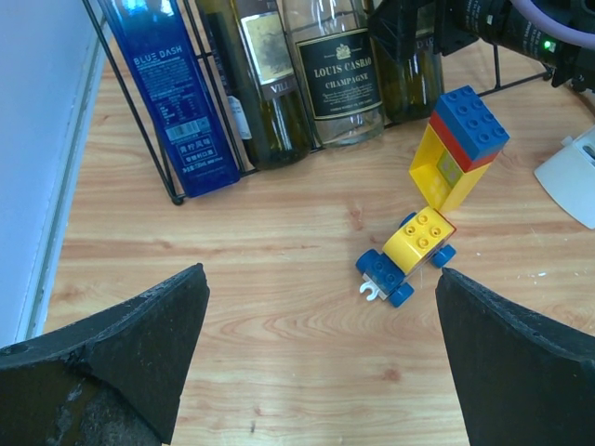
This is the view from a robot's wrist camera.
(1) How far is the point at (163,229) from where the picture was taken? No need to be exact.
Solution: 45 cm.
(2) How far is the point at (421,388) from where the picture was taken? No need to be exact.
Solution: 37 cm.
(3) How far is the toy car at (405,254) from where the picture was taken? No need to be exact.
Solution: 34 cm.
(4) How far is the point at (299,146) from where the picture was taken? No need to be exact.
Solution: 43 cm.
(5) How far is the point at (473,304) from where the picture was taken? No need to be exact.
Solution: 11 cm.
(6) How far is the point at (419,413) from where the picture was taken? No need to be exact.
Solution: 37 cm.
